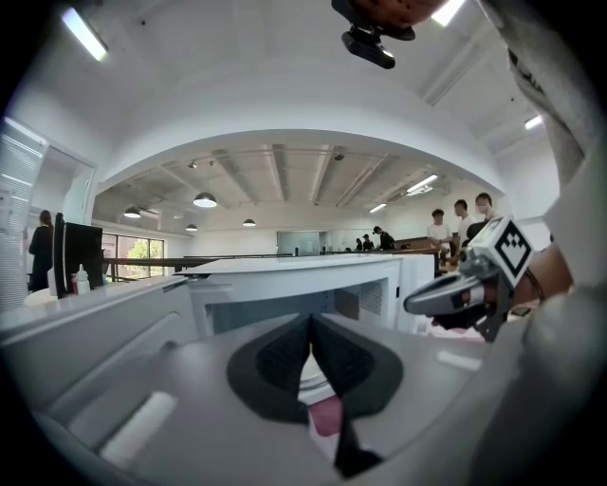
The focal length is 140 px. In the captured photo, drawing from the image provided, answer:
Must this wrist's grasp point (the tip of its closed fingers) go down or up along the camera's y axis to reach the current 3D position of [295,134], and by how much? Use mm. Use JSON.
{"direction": "up", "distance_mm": 1105}

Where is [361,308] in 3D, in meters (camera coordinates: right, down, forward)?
(0.128, 0.146, 0.295)

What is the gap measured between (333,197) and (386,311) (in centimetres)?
531.1

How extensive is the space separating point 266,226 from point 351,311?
4.905 meters

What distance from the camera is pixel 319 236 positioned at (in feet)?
16.513

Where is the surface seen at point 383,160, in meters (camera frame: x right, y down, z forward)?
(1.941, -2.048, 3.004)

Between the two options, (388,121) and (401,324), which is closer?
(401,324)

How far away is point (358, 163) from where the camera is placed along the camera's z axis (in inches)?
141.62

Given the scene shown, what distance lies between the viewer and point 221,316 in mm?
289

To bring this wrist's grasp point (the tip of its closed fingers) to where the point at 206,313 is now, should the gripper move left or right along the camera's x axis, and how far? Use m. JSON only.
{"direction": "left", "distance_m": 0.115}

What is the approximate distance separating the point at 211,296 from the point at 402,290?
0.312 m

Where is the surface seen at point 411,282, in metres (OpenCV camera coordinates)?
(0.201, 0.074, 0.231)

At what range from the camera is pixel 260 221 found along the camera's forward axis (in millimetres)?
4930

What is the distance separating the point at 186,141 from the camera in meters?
1.026

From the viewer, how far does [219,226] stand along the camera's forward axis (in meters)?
4.780

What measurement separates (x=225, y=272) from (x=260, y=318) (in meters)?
0.319

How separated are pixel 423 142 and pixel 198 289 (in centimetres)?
232.1

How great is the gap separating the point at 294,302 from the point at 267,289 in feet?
0.961

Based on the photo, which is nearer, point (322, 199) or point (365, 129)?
point (365, 129)

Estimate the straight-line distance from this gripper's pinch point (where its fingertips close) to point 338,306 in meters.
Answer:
0.309

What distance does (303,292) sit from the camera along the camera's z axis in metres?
0.169

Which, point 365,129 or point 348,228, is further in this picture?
point 348,228

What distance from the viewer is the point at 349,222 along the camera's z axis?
16.928ft

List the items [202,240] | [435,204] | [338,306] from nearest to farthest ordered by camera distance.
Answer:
1. [338,306]
2. [435,204]
3. [202,240]

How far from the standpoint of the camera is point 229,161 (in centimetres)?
325.1

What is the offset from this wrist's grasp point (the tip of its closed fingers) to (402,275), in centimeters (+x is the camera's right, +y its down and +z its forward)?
(18.2, 1.0, 13.5)

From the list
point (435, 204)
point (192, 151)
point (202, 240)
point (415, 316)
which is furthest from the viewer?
point (202, 240)
